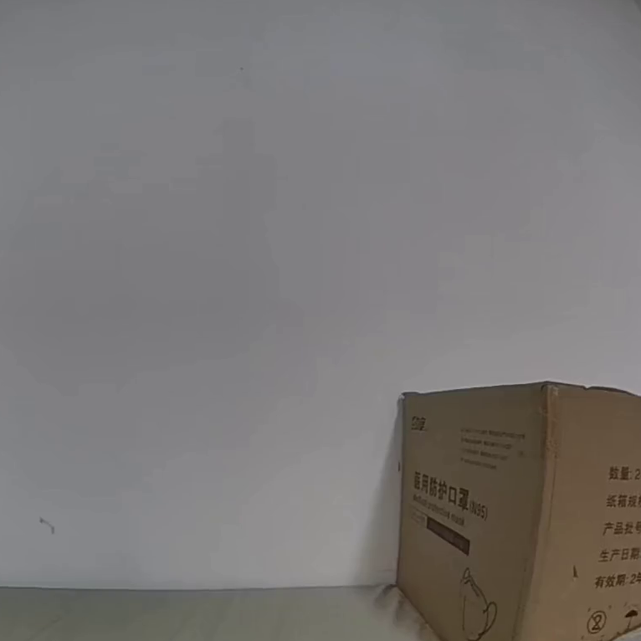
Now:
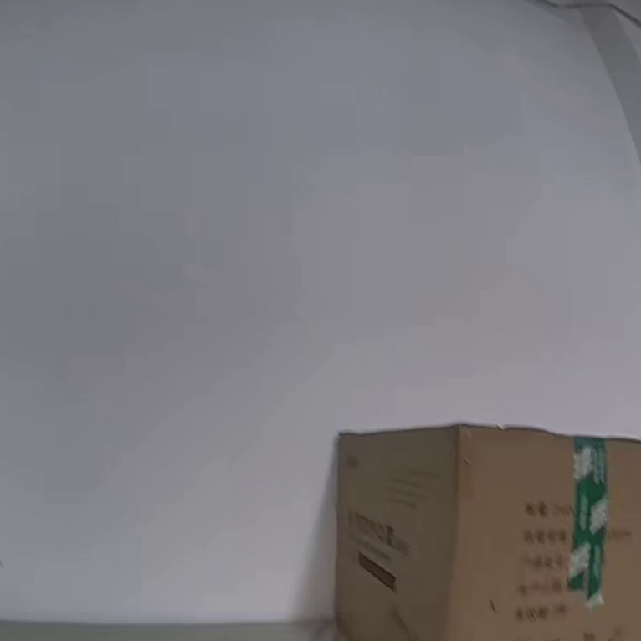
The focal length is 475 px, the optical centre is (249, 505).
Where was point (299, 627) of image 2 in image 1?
[361, 591]
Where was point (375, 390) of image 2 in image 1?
[438, 349]
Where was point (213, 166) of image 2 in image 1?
[264, 119]
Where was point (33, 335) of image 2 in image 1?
[83, 295]
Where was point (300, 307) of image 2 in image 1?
[361, 263]
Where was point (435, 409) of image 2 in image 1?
[498, 369]
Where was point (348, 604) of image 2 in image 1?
[413, 569]
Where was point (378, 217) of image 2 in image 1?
[436, 172]
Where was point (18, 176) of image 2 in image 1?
[59, 135]
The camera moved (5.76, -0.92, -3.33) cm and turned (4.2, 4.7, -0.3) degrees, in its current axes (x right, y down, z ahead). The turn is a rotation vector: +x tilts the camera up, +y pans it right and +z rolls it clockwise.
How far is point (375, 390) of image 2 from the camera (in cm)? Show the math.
Same point in image 1: (438, 349)
Lens distortion: too large to triangulate
Depth ~ 121.0 cm
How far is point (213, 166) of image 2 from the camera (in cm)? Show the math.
Same point in image 1: (264, 119)
Lens distortion: too large to triangulate
Depth ~ 108.6 cm
